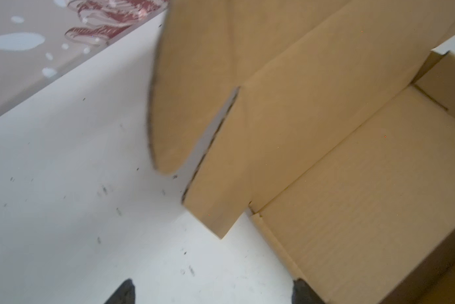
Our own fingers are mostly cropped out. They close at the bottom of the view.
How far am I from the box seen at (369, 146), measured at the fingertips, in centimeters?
27.7 cm
